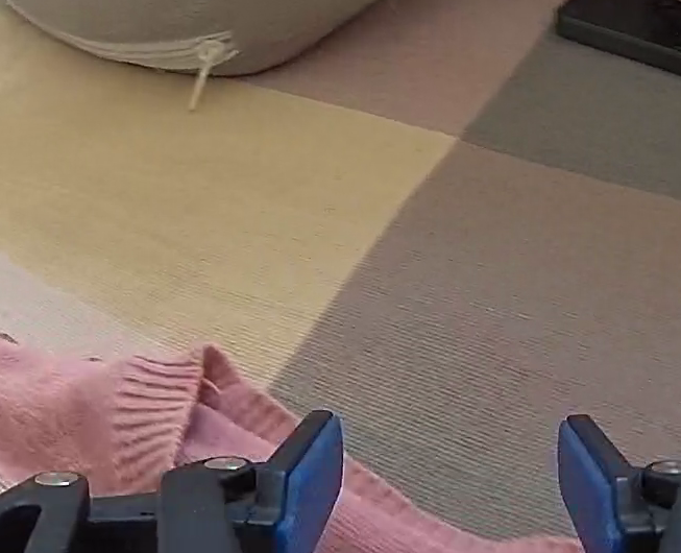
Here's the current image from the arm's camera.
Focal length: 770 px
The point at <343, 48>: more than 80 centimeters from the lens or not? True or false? false
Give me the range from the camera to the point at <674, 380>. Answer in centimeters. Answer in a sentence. Measured from the camera, the point at <674, 380> is 21.6 centimeters away.
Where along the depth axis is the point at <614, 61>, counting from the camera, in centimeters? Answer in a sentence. The z-distance from the camera to the point at <614, 61> is 31.9 centimeters.
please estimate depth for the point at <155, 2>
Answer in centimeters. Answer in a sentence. Relative to the camera, the point at <155, 2> sits at a depth of 32.4 centimeters.
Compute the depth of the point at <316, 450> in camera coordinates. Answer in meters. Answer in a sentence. The estimated depth of the point at <316, 450> from the camera is 0.122 meters.
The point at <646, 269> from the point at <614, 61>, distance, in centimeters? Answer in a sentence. Between the point at <646, 269> and the point at <614, 61>, the distance is 12.2 centimeters.
